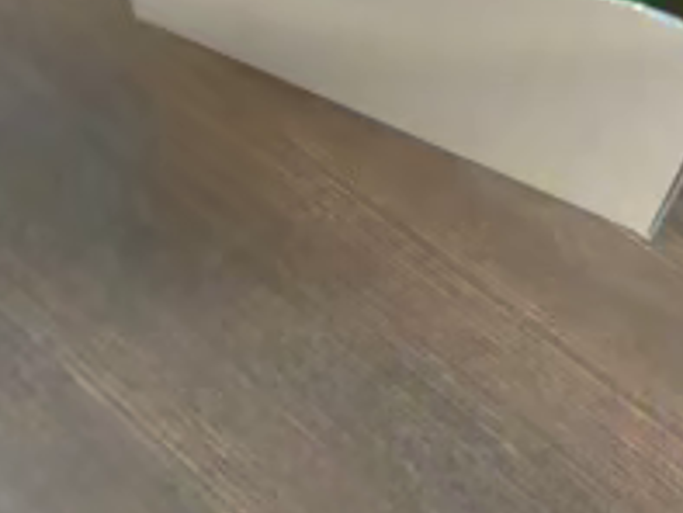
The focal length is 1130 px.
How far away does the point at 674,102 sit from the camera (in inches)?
11.68

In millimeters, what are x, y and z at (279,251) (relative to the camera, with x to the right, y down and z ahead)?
(-20, -2, 356)

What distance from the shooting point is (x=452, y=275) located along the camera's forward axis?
1.159ft

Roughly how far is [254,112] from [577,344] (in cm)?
12.9

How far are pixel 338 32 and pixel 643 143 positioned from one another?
0.320 ft

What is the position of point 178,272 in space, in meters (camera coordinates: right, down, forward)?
(-0.051, 0.004, 0.352)

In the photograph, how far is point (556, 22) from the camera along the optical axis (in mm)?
286

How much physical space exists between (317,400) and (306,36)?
117mm

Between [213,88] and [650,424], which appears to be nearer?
[650,424]

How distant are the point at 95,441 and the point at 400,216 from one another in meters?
0.117

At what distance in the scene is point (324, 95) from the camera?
38.0 cm

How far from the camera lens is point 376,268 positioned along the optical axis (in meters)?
0.354

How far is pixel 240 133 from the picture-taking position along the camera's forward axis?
1.228 ft

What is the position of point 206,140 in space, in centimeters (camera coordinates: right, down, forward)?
(-4.6, -3.9, 37.3)

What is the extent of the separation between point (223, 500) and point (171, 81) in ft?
0.477

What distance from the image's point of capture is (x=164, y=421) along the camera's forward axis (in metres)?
0.331

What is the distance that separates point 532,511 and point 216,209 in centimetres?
13.2

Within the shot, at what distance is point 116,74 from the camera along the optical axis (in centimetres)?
38.4

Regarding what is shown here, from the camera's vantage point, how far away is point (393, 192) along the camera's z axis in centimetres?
36.5
